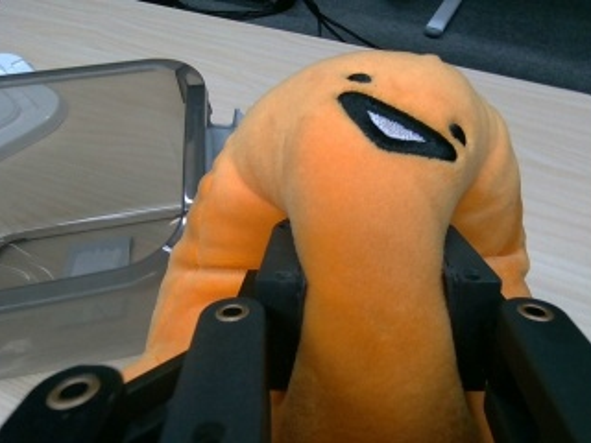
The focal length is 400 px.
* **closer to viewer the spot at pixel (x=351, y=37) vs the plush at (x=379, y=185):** plush at (x=379, y=185)
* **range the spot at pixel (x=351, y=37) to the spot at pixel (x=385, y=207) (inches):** 69.0
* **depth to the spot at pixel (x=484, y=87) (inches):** 16.7
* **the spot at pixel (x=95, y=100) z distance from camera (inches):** 10.8
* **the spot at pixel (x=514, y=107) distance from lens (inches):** 15.9
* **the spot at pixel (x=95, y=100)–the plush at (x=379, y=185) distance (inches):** 10.2
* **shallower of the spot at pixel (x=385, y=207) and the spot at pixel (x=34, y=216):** spot at pixel (x=385, y=207)
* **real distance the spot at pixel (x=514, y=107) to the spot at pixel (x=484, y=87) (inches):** 1.6
